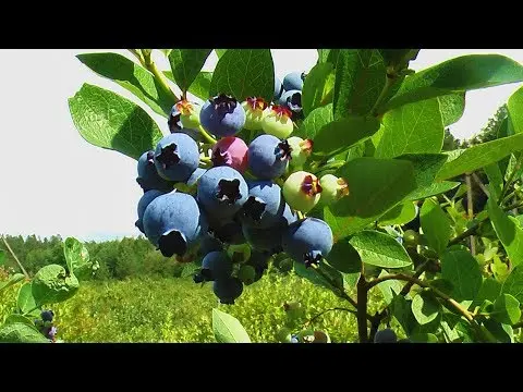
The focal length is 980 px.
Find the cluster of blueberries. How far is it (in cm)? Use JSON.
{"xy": [234, 188], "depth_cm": 23.2}
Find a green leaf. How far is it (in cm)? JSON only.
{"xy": [130, 78], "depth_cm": 27.0}
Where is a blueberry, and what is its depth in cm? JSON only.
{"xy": [173, 223], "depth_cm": 23.4}
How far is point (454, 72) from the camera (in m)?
0.25
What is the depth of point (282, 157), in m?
0.24
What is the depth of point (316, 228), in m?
0.24
